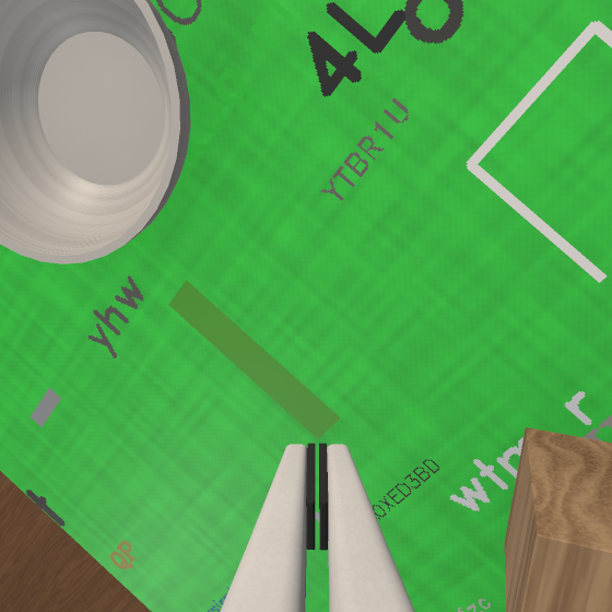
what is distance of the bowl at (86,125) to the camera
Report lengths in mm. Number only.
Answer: 227
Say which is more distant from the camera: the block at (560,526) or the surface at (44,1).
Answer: surface at (44,1)
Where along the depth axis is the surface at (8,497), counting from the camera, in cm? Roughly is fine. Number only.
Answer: 125
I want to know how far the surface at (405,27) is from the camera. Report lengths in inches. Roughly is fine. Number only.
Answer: 7
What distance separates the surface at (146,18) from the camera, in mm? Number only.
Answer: 174
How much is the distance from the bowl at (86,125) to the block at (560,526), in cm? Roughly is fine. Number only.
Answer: 21
